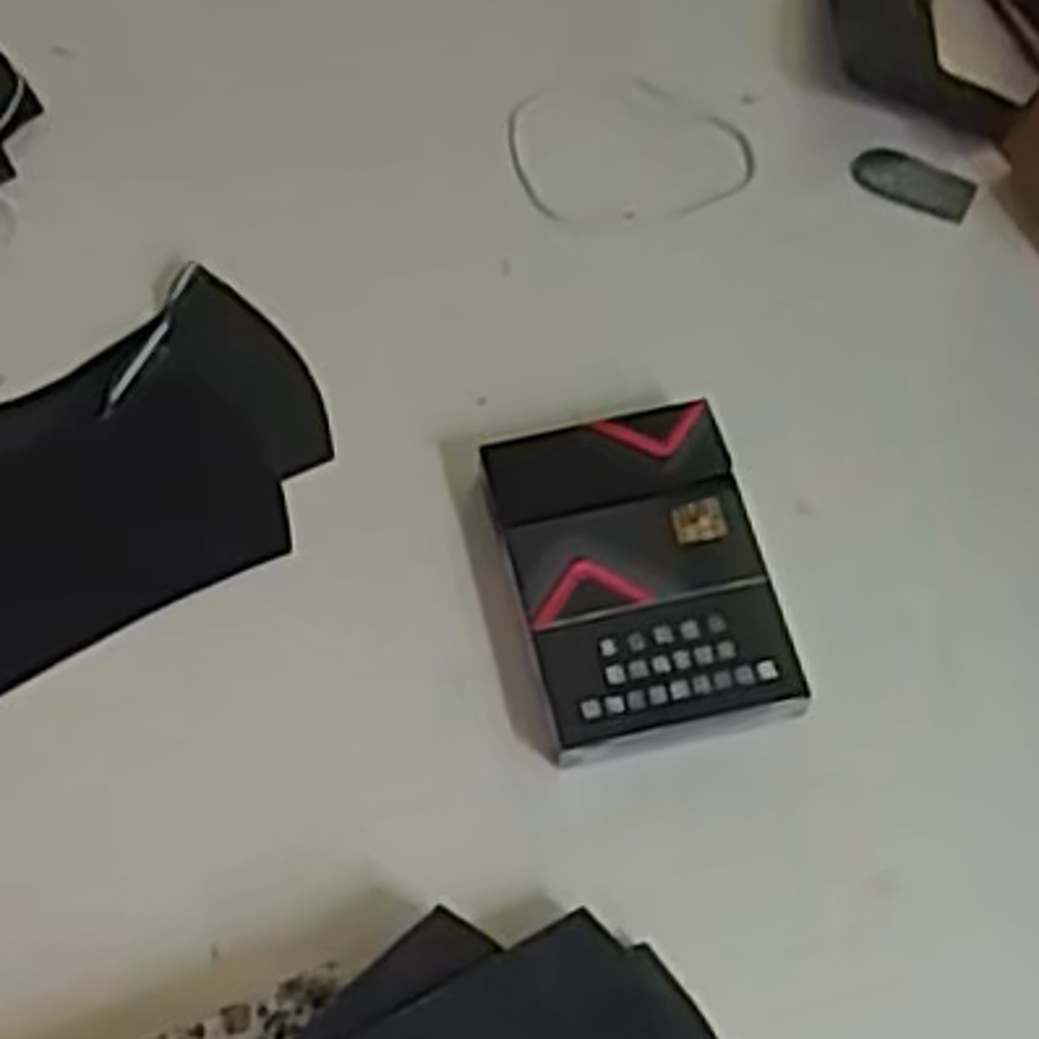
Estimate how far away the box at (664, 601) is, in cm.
41.7
